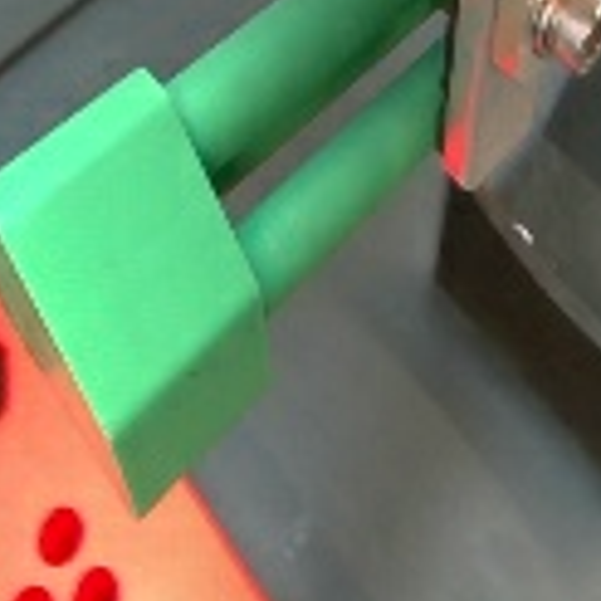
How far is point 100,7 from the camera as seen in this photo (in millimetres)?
403

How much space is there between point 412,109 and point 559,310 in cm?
15.5

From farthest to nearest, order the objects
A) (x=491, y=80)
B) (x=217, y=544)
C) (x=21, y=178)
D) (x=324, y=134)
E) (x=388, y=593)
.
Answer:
1. (x=324, y=134)
2. (x=388, y=593)
3. (x=217, y=544)
4. (x=491, y=80)
5. (x=21, y=178)

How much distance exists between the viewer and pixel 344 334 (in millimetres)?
332

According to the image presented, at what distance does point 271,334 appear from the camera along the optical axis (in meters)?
0.34

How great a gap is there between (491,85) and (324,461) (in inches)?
8.08

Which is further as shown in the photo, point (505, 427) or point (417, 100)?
point (505, 427)

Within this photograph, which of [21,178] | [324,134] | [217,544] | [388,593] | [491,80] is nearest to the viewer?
[21,178]

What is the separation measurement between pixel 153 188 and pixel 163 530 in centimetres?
17.2

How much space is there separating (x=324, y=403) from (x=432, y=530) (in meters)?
0.06

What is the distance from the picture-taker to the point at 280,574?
301mm

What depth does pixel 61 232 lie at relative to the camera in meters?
0.10

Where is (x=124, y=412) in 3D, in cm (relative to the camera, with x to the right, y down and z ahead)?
(-2.2, 1.0, 10.0)

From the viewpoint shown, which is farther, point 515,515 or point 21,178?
point 515,515

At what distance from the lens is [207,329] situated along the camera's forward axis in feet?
0.35

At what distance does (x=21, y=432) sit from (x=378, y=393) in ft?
0.45

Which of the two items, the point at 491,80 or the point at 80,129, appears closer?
the point at 80,129

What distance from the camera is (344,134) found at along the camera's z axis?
0.13 m

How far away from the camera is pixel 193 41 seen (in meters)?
0.39

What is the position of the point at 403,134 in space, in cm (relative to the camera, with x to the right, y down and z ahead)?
(1.8, -2.2, 13.5)

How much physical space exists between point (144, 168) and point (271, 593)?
21.9 centimetres

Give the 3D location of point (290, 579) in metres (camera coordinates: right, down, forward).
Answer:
(-0.003, 0.079, 0.300)

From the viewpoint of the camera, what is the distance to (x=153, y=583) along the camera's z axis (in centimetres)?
25.3
